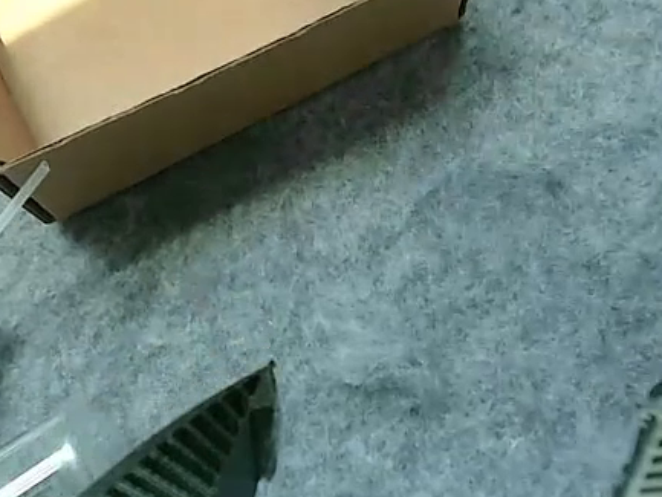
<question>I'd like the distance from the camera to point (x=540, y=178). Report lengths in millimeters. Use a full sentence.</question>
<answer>Measured from the camera, point (x=540, y=178) is 214mm away.</answer>
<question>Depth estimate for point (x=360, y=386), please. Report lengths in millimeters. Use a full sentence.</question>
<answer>Point (x=360, y=386) is at a depth of 198mm.</answer>
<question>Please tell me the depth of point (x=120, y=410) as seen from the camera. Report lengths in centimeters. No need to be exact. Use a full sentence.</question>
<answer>The estimated depth of point (x=120, y=410) from the camera is 20cm.</answer>
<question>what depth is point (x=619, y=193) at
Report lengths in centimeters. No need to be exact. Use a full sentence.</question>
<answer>From the viewpoint of this photo, point (x=619, y=193) is 21cm away.</answer>
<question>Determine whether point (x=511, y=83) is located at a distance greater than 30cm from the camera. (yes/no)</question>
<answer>No</answer>
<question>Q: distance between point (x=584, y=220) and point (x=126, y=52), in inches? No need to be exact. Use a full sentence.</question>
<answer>Taking depth into account, point (x=584, y=220) and point (x=126, y=52) are 6in apart.</answer>
